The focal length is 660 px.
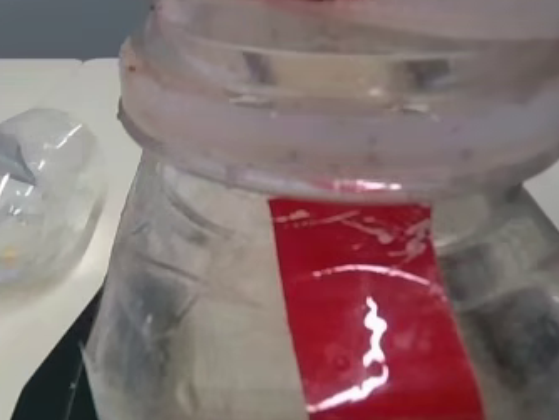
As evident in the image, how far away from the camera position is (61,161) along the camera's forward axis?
1.064 feet

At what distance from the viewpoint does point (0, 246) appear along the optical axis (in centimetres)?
29.5

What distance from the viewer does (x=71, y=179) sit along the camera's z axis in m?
0.331

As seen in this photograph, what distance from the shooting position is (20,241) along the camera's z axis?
0.303m

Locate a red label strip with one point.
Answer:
(377,372)

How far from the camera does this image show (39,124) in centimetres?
32.4

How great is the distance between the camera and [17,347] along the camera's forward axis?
28.4cm
